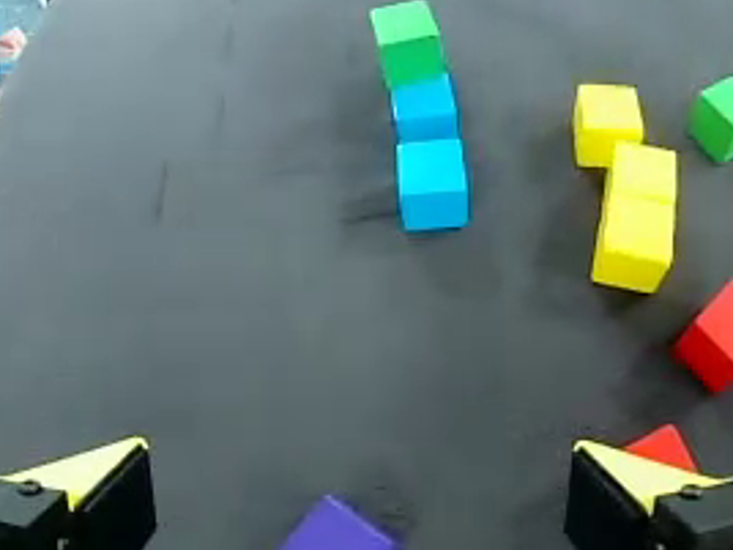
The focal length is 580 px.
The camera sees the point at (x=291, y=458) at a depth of 23.3 centimetres.
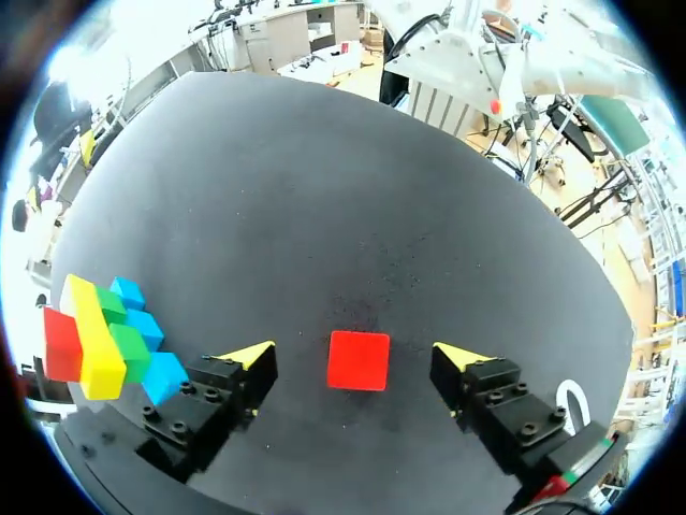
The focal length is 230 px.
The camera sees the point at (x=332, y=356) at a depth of 10.9 centimetres.
